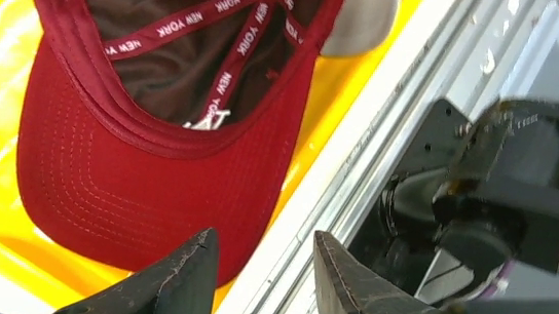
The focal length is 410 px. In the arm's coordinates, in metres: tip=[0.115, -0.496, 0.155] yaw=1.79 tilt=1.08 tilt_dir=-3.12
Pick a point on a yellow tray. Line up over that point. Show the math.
Yellow tray: at (0, 32)
Where the gripper would land: (204, 249)
Error right in the image ≈ -0.132 m
Error up in the image ≈ 0.133 m
Image right, in the arm's axes = (cos(yaw), sin(yaw)) = (cos(1.79), sin(1.79)) = (-0.217, 0.976)
Image up, in the arm's axes = (-sin(yaw), cos(yaw)) = (-0.976, -0.217)
Move = error right × image right + error up × image up = -0.132 × (-0.217, 0.976) + 0.133 × (-0.976, -0.217) = (-0.101, -0.158) m
New position = tip + move = (0.115, -0.496) + (-0.101, -0.158) = (0.014, -0.654) m
Distance to move = √((-0.101)² + (-0.158)²) = 0.188 m
Lined up before moving (within 0.02 m)? 0.188 ≥ 0.02, so no
